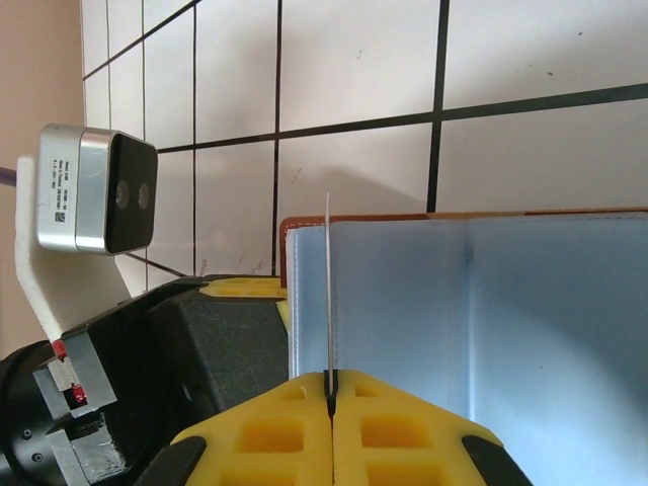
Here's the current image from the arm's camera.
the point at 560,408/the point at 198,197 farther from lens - the point at 198,197
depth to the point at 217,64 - 26.2 cm
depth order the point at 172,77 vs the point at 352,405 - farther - the point at 172,77
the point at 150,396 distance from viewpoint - 13.7 cm
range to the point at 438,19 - 14.7 cm
